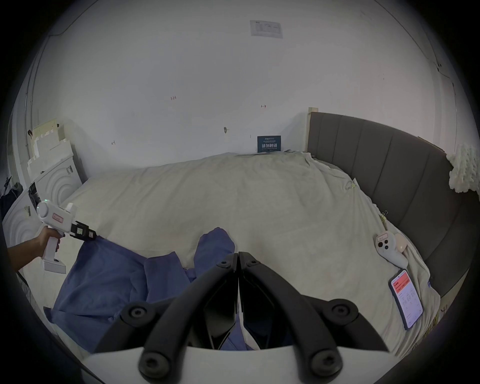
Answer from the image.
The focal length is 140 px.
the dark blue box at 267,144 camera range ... 1.008 m
